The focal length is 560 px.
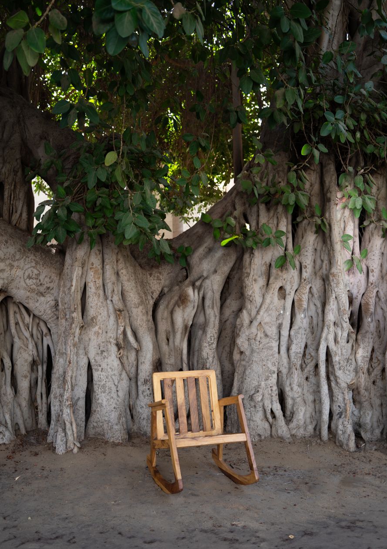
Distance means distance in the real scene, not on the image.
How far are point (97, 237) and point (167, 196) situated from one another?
0.74m

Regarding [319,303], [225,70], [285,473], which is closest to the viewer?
[285,473]

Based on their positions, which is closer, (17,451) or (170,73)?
(17,451)

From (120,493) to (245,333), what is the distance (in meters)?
1.76

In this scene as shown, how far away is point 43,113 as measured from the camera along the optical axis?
539 centimetres

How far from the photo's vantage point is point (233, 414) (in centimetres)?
487

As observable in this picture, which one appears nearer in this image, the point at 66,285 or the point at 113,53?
the point at 113,53

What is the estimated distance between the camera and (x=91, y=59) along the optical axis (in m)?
4.25

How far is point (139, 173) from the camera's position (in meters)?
4.47

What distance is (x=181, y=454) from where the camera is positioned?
14.7 feet

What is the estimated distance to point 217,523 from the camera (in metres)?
3.15

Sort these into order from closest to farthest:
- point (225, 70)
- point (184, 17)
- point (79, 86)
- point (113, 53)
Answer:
point (113, 53)
point (184, 17)
point (79, 86)
point (225, 70)

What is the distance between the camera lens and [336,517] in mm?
3283

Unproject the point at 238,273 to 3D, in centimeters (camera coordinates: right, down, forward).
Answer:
(42, -1, 516)

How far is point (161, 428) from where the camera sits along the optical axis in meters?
3.85

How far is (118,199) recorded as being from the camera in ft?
13.5

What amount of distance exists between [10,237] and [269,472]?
2.79m

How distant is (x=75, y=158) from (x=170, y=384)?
7.71ft

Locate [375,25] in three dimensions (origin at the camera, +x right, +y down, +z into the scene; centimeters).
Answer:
(126, -172, 384)

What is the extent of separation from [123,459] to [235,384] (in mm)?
1152

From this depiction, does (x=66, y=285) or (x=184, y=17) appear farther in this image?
(x=66, y=285)

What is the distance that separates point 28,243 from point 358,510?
2.96 m

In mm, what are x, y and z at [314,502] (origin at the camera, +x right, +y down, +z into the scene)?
(766, 1446, 3531)
